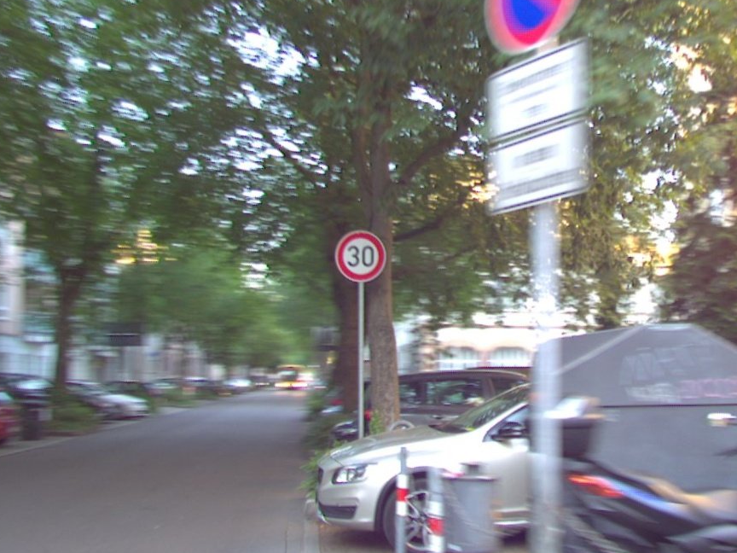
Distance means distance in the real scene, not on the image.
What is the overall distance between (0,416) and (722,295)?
17270mm

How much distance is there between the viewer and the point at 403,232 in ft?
72.1

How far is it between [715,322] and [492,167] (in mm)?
16239

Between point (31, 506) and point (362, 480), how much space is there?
6.16m

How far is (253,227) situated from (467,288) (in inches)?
263

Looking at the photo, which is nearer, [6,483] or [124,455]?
[6,483]

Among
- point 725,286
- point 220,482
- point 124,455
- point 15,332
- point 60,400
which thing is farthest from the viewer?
point 15,332

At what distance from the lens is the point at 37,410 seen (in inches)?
952

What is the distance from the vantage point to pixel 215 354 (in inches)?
2872

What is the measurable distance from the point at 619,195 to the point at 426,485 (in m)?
6.26

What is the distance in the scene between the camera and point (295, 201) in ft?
71.1

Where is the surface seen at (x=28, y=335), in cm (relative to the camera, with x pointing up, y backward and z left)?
(-291, -4379, 1628)

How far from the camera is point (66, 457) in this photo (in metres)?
19.7

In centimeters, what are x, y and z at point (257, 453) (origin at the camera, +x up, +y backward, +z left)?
(-399, -1989, 252)

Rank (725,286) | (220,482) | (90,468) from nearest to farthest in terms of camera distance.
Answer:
(220,482) → (90,468) → (725,286)

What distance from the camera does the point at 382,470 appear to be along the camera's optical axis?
23.9ft

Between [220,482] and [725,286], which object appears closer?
[220,482]

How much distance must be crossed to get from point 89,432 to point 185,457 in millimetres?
9511

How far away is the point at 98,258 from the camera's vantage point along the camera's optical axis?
2836cm

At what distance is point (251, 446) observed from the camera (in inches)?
863

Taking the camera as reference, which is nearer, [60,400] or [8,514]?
[8,514]

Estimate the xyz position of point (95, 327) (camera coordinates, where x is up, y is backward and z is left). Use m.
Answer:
(-2.26, -39.37, 11.84)

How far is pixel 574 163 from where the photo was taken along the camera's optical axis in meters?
3.74
